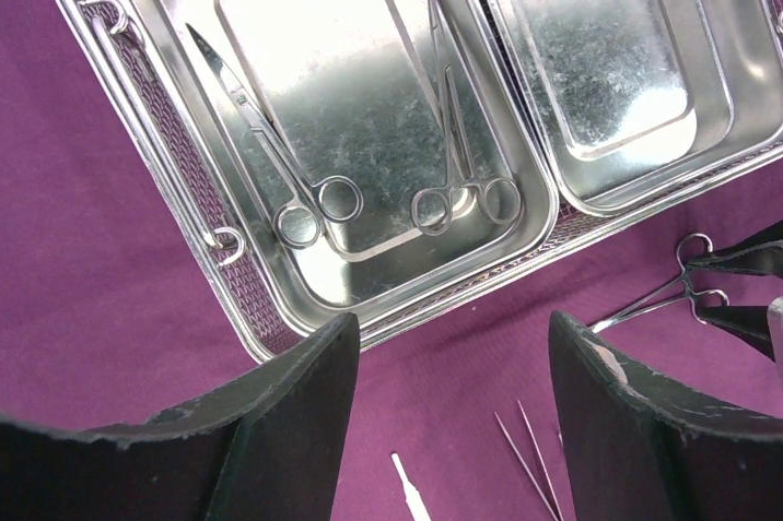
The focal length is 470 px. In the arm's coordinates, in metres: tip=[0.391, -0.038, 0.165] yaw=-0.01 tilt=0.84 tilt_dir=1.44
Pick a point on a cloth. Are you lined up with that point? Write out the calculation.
Cloth: at (114, 343)
Going straight down, the gripper lands at: (428, 290)
Error right in the picture ~ -0.181 m
Error up in the picture ~ -0.032 m
Picture right, in the arm's axes = (cos(yaw), sin(yaw)) = (cos(-0.01), sin(-0.01)) = (1.000, -0.010)
Picture up, in the arm's axes = (-sin(yaw), cos(yaw)) = (0.010, 1.000)
Move = error right * picture right + error up * picture up = -0.181 * (1.000, -0.010) + (-0.032) * (0.010, 1.000) = (-0.181, -0.030) m
Goal = tip + move = (0.391, -0.038) + (-0.181, -0.030) = (0.210, -0.068) m
Length of the move = sqrt((-0.181)**2 + (-0.030)**2) = 0.183 m
Lined up (within 0.02 m)? 0.183 >= 0.02, so no
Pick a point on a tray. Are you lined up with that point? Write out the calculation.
Tray: at (210, 199)
Going straight down, the gripper lands at: (428, 290)
Error right in the picture ~ -0.102 m
Error up in the picture ~ 0.047 m
Picture right, in the arm's axes = (cos(yaw), sin(yaw)) = (cos(-0.01), sin(-0.01)) = (1.000, -0.010)
Picture up, in the arm's axes = (-sin(yaw), cos(yaw)) = (0.010, 1.000)
Move = error right * picture right + error up * picture up = -0.102 * (1.000, -0.010) + 0.047 * (0.010, 1.000) = (-0.102, 0.048) m
Goal = tip + move = (0.391, -0.038) + (-0.102, 0.048) = (0.289, 0.010) m
Length of the move = sqrt((-0.102)**2 + 0.048**2) = 0.113 m
Lined up (within 0.02 m)? 0.113 >= 0.02, so no
